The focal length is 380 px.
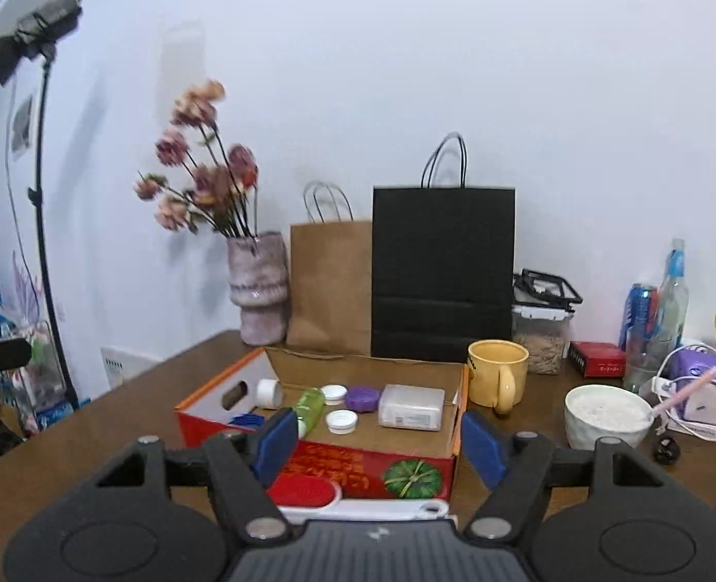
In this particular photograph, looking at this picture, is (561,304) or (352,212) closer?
(561,304)

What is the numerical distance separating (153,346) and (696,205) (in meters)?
1.533

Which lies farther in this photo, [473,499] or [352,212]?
[352,212]

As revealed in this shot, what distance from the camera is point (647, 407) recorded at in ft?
1.168

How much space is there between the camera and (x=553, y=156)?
0.627m

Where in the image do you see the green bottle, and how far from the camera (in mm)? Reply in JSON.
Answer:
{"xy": [310, 406], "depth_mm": 507}

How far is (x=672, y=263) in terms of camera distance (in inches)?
21.29

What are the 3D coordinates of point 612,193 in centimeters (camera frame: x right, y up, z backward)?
(47.6, 19.8, -59.5)

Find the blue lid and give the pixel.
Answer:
[245, 419]

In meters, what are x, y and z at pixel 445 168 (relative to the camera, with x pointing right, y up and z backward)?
(0.167, 0.240, -0.709)

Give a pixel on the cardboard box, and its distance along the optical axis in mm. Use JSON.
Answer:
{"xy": [328, 461], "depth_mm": 354}

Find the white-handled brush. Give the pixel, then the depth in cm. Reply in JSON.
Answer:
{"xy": [359, 507], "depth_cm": 31.9}

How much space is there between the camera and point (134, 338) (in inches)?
46.76

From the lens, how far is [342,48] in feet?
2.378

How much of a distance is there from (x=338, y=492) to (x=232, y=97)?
0.907 metres

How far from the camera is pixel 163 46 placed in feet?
2.955

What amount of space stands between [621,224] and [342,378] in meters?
0.589

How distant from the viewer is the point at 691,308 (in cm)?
56.4

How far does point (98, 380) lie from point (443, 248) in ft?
5.100

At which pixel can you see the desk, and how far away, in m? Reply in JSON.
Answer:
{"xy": [568, 498], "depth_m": 0.312}

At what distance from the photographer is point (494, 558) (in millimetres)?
44

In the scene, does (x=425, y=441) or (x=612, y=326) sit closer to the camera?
(x=425, y=441)
